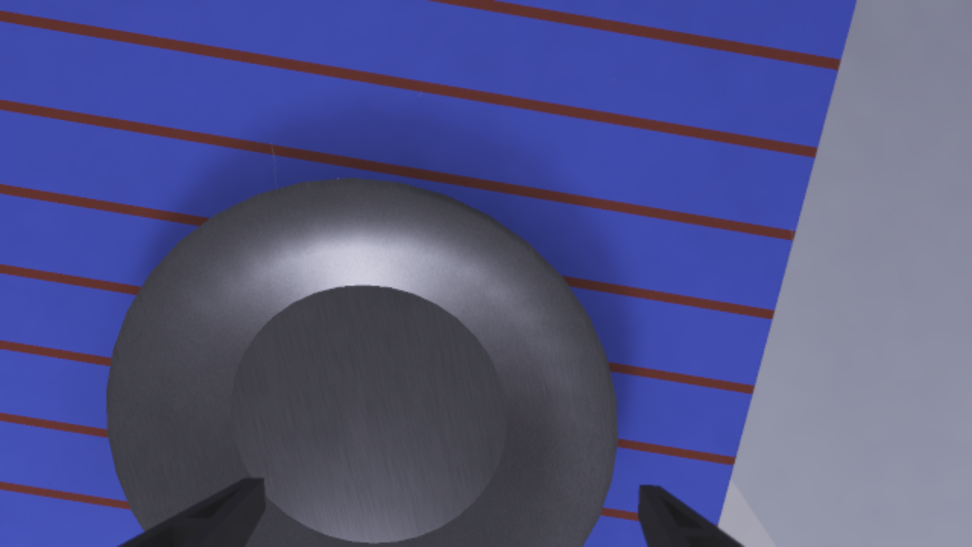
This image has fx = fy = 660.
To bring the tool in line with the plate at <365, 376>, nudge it left.
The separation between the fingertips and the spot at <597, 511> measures 146 mm.
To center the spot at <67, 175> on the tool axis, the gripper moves 168 mm to the left and 72 mm up.
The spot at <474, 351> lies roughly 130 mm from the fingertips.
